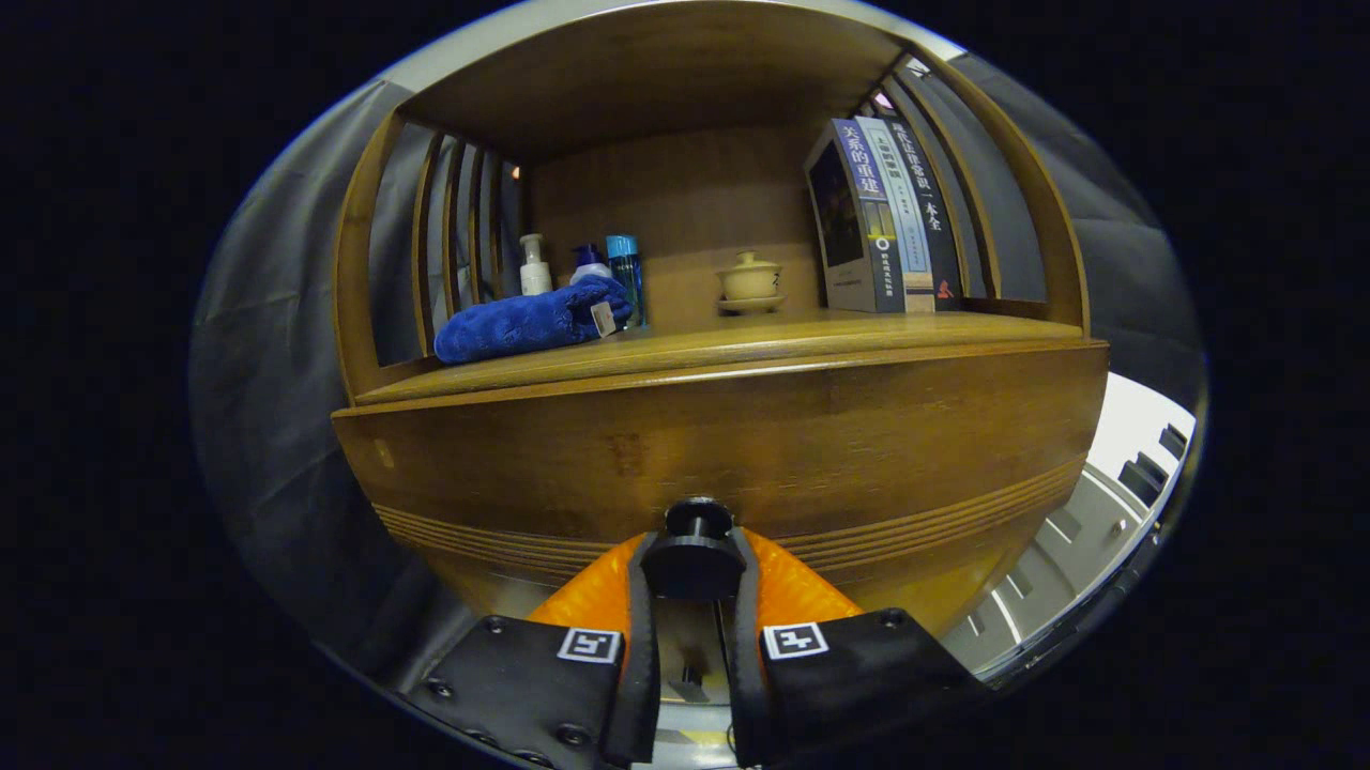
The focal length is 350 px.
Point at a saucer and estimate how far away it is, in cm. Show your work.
Location: (744, 306)
Edges: (718, 307), (782, 302)
Size in the image = √((782 − 718)² + (307 − 302)²) = 64 px
Physical size ≈ 7.4 cm
Distance = focal length × physical size / size in the image = 350 × 7.4 / 64 = 40.5 cm
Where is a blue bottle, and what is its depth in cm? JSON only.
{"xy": [625, 263], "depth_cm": 42.4}
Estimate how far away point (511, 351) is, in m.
0.269
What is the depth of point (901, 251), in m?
0.249
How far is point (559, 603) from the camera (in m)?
0.083
